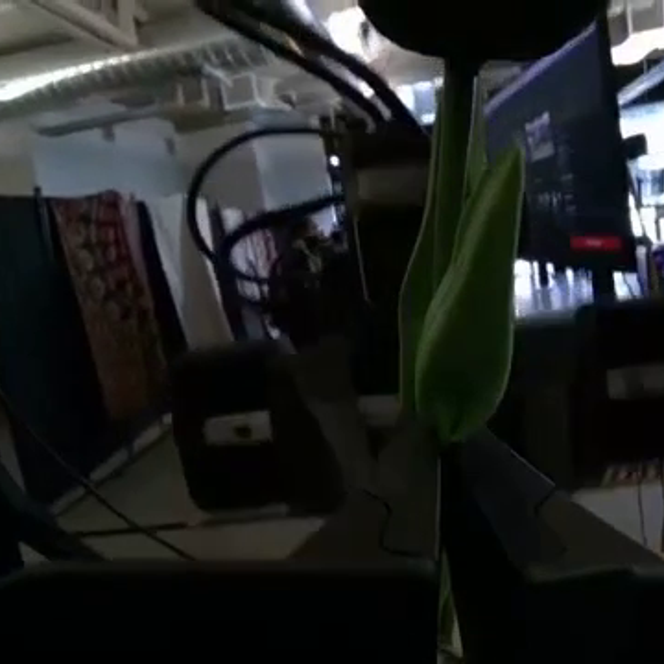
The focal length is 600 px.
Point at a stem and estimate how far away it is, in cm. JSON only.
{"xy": [454, 113], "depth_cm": 9.2}
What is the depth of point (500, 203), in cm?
8.6
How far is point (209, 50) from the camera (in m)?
4.331
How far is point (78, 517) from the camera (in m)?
3.163
